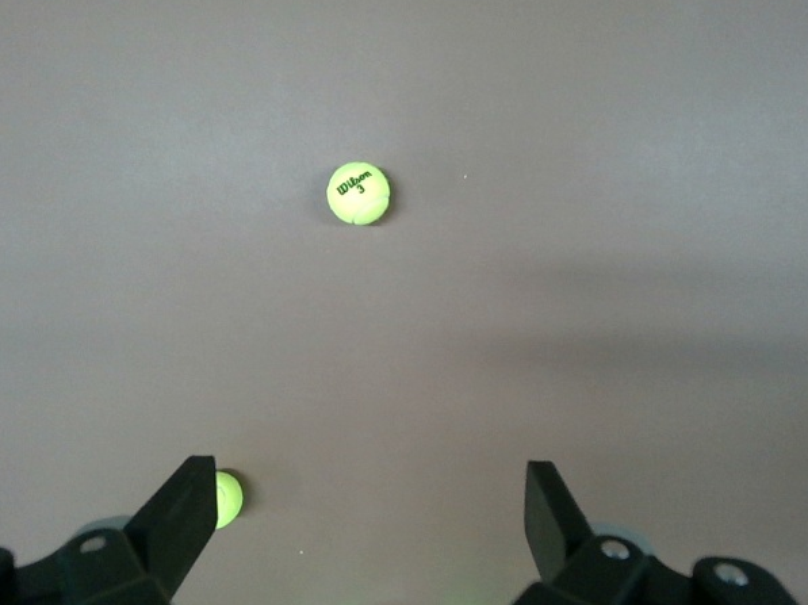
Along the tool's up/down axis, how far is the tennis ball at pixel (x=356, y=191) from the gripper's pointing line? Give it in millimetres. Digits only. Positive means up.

133

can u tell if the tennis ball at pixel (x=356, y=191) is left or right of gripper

left

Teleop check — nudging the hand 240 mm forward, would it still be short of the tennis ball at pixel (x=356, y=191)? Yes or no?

Yes.

